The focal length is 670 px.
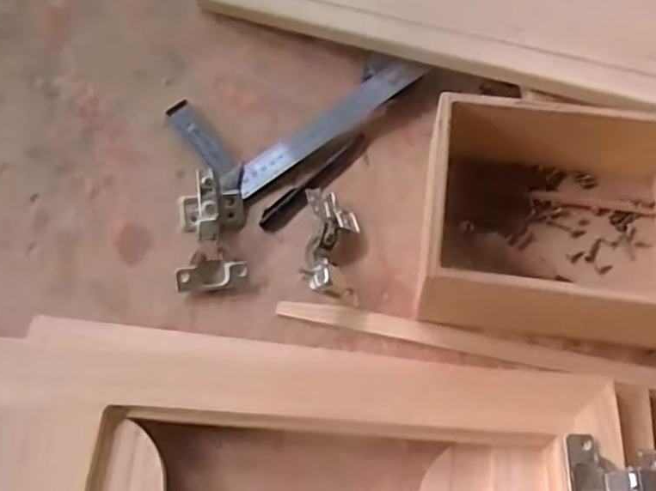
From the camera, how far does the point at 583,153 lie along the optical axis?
58.2 centimetres

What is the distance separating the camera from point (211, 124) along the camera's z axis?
64.4 centimetres

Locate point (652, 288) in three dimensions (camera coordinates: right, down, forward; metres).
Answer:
(0.269, 0.036, 0.560)

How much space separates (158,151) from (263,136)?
10.1cm

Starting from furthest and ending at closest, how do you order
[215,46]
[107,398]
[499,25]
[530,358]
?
[215,46] → [499,25] → [530,358] → [107,398]

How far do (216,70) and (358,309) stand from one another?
29.5 centimetres

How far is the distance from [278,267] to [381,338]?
0.11m

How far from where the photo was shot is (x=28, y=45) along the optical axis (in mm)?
701

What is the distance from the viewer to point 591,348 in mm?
543

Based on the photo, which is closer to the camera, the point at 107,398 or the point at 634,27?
the point at 107,398

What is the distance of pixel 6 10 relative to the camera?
732 millimetres

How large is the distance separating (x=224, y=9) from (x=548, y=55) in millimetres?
332

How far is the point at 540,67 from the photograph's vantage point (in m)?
0.59

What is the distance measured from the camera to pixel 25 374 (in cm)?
49.1

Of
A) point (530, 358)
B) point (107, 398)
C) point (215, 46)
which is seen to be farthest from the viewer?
point (215, 46)

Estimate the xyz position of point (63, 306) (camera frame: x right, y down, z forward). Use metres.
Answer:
(-0.219, 0.050, 0.558)

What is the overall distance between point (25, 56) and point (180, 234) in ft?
0.91

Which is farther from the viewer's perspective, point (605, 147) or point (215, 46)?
point (215, 46)

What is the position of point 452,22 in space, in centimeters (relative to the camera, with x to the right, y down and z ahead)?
(11.7, -20.9, 63.1)

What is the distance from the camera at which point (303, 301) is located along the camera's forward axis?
1.841 feet

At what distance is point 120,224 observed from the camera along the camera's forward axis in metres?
0.60

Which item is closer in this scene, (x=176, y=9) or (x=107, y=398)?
(x=107, y=398)

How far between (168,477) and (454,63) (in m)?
0.43
